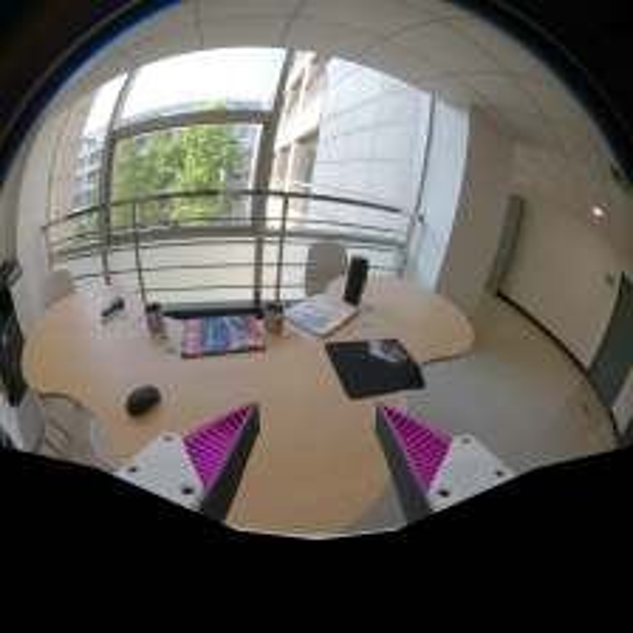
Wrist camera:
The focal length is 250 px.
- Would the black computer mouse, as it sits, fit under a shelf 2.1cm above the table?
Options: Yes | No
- No
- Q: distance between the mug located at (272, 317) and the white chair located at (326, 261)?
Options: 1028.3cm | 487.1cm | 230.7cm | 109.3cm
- 109.3cm
